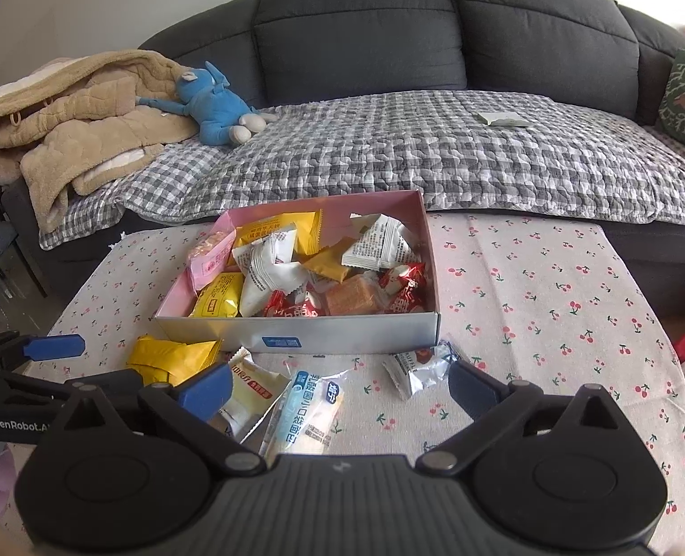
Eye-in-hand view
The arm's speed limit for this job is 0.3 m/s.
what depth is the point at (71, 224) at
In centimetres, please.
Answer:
59.3 cm.
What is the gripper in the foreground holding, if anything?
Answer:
Nothing appears to be held.
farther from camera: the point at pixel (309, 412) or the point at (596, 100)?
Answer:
The point at (596, 100).
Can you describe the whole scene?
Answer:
A box of wrapped snacks sits on a table covered with a cherry-print cloth, with a few more packets lying in front of it. Behind the table is a dark sofa with a black-and-white checked cover, a blue plush toy and a tan fleecy blanket or garment. Black gripper parts with blue pads are visible in the foreground.
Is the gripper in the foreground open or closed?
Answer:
The gripper is open.
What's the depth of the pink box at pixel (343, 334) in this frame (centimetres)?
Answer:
25.2 cm.
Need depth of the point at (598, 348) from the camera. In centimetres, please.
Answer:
22.6 cm.
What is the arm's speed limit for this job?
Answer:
The arm's speed limit is 0.3 m/s.
